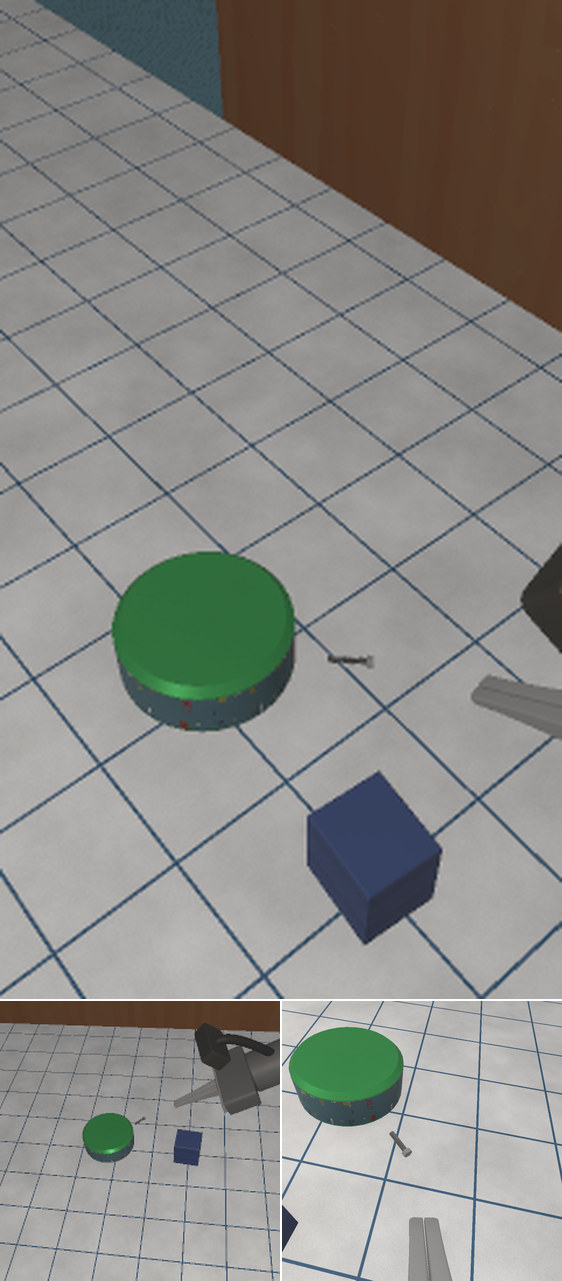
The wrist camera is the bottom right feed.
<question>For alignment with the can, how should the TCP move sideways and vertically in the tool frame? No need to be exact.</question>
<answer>5 centimetres left and 5 centimetres up</answer>
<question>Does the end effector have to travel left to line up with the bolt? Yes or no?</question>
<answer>Yes</answer>
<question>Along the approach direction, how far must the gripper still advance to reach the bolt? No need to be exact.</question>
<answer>6 centimetres</answer>
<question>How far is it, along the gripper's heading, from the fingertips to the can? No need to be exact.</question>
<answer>8 centimetres</answer>
